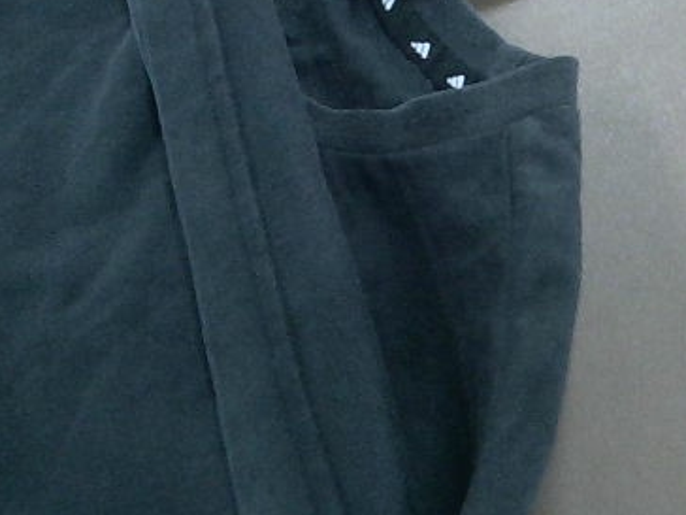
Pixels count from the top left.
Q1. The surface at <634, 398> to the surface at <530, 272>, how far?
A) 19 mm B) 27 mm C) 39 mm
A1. C

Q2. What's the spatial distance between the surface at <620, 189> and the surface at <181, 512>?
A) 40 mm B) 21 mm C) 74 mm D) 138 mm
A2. D

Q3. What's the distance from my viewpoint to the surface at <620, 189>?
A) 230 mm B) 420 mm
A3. A

